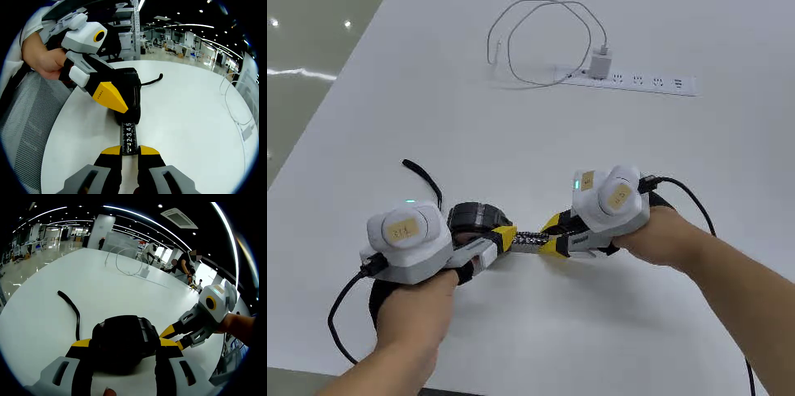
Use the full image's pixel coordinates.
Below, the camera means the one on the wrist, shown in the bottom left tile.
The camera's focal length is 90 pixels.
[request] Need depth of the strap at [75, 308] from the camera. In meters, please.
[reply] Looks like 0.160 m.
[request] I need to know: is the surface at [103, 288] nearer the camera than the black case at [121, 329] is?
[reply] no
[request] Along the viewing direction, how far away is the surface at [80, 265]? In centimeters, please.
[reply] Somewhere near 36.3 cm.
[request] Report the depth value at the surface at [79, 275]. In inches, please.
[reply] Estimated at 11.2 in.
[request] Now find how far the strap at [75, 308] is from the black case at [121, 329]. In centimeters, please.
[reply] Best guess: 13.3 cm.
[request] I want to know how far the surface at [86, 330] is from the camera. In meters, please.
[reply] Depth: 0.145 m.
